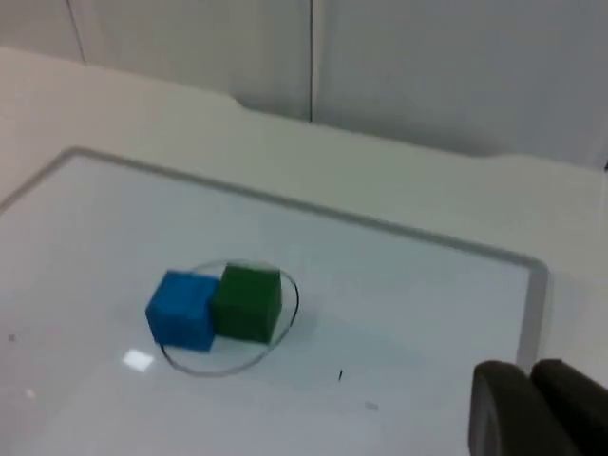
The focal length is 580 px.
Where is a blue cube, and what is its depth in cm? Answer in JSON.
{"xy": [178, 313], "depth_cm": 46.9}
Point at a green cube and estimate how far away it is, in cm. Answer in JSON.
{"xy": [245, 303], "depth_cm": 47.8}
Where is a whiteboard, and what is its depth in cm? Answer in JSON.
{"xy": [406, 308], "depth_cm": 54.2}
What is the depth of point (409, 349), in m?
0.51
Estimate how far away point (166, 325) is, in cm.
48.2
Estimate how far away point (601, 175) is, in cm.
71.0
